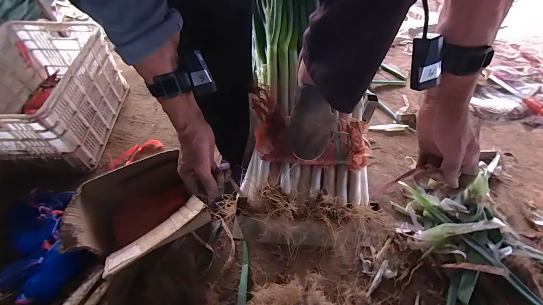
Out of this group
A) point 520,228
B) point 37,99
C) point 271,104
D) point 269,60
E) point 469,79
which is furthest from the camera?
point 37,99

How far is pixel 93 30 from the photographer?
109.9 cm

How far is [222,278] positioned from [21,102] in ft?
4.199

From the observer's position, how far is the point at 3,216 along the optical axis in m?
0.889

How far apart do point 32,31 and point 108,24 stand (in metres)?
1.256

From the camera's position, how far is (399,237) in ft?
2.864

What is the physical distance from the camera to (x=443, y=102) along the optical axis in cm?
37.6

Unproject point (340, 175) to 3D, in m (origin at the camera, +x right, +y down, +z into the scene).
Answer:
(0.145, 0.048, 0.528)

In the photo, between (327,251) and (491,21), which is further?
(327,251)

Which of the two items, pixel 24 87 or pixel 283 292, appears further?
pixel 24 87

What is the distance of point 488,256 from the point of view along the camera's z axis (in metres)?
0.781

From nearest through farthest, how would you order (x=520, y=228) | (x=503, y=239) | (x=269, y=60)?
(x=269, y=60)
(x=503, y=239)
(x=520, y=228)

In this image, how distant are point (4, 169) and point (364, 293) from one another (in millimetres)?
1402

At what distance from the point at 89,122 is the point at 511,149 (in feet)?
6.188

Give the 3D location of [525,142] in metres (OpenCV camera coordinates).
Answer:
(1.204, -0.047, 1.190)

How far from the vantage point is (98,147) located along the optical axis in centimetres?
106.3

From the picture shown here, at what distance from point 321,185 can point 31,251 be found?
0.879 m

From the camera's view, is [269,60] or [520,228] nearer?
[269,60]

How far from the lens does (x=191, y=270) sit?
0.778 meters

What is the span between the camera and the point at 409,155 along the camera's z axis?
1.093 meters

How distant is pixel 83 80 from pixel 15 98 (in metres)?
0.475

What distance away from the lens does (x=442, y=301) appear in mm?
756

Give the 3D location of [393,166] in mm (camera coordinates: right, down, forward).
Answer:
(522, 58, 1071)
